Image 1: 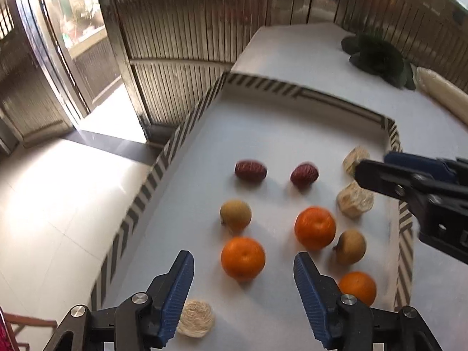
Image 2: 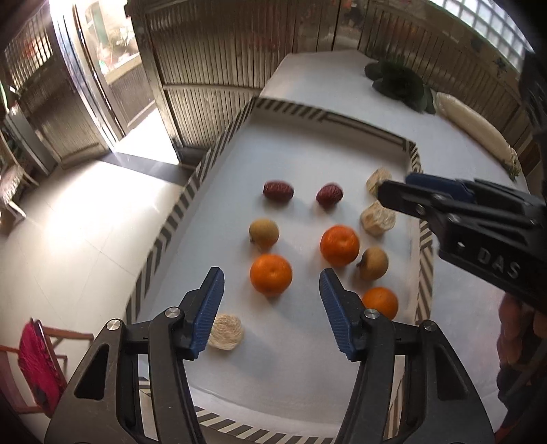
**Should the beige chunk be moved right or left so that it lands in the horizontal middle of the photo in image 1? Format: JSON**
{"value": "left"}

